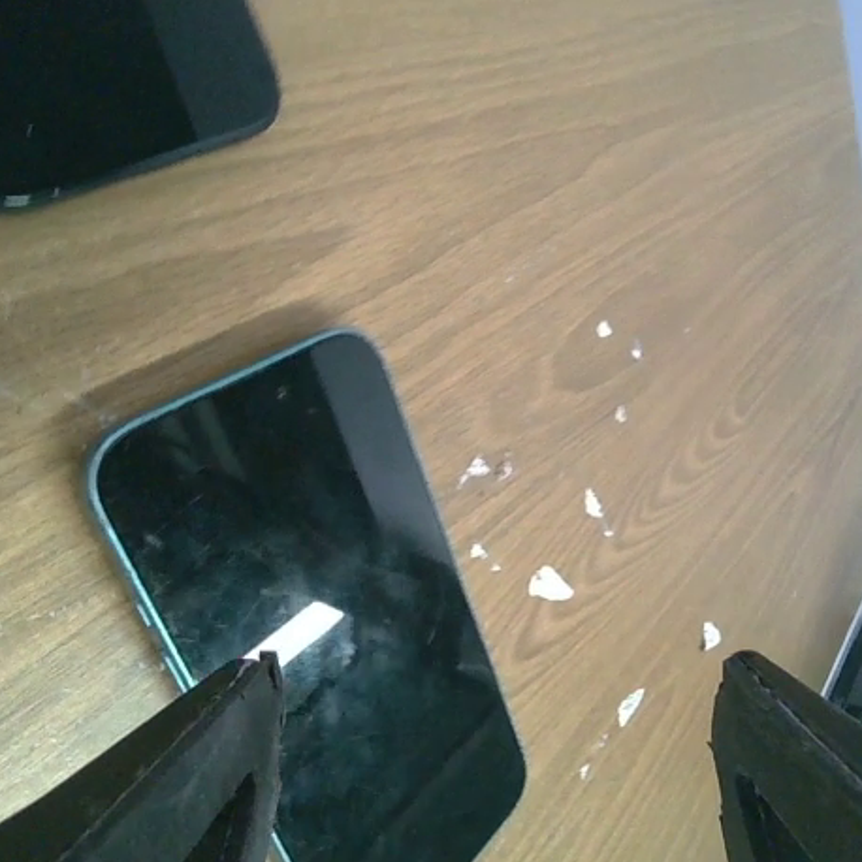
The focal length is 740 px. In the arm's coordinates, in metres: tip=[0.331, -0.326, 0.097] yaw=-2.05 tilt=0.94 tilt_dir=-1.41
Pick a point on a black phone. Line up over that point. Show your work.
Black phone: pixel (44, 89)
Spot straight below the gripper: (214, 628)
Gap right in the image ≈ -0.033 m
Gap up in the image ≈ 0.097 m
Image right, in the arm's axes = (cos(yaw), sin(yaw)) = (cos(-2.05), sin(-2.05)) = (-0.461, -0.887)
Image up, in the arm's axes = (-sin(yaw), cos(yaw)) = (0.887, -0.461)
Move = gap right × image right + gap up × image up = -0.033 × (-0.461, -0.887) + 0.097 × (0.887, -0.461) = (0.101, -0.015) m
Goal = tip + move = (0.331, -0.326) + (0.101, -0.015) = (0.432, -0.341) m
Distance to move = √(0.101² + (-0.015)²) = 0.102 m
Already lined up (within 0.02 m)? 0.102 ≥ 0.02, so no
